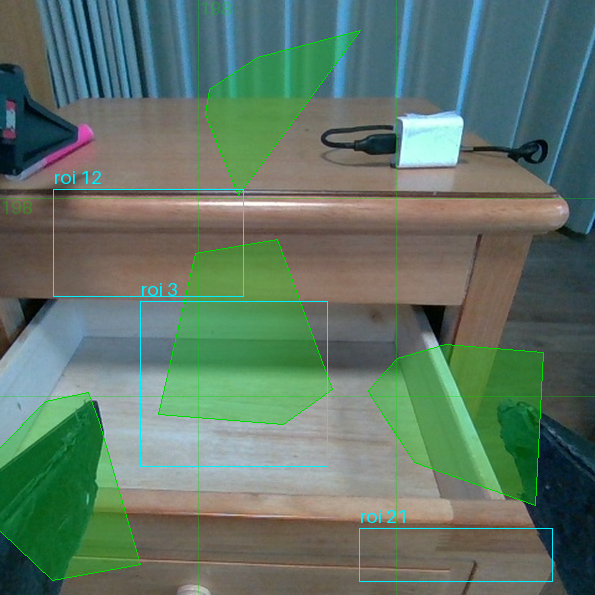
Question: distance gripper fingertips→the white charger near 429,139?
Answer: 0.334 metres

